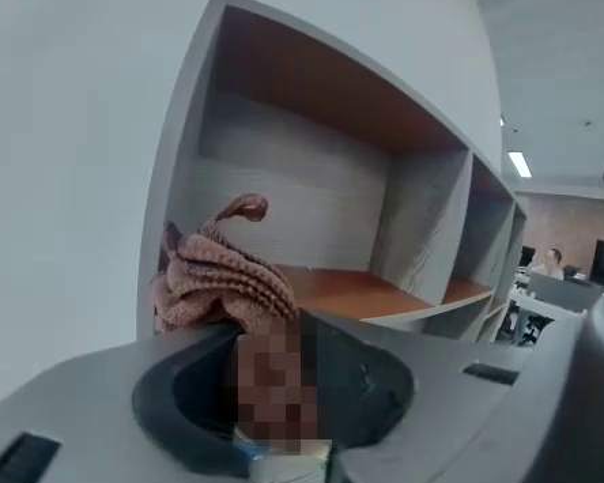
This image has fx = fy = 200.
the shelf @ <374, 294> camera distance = 10.0 inches
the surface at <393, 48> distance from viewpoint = 11.6 inches
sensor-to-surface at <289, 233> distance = 10.8 inches
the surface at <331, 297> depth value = 8.6 inches
